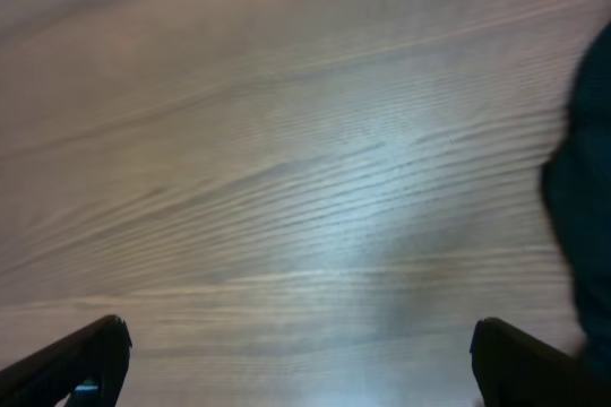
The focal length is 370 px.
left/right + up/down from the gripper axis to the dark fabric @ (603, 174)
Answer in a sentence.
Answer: Aligning the claw with the dark fabric @ (603, 174) in gripper coordinates takes 0.251 m right and 0.034 m down.
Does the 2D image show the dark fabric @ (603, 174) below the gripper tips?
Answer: No.
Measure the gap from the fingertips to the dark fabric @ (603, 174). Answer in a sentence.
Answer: From the fingertips, the distance to the dark fabric @ (603, 174) comes to 0.332 m.
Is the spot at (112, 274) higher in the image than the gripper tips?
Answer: Yes.
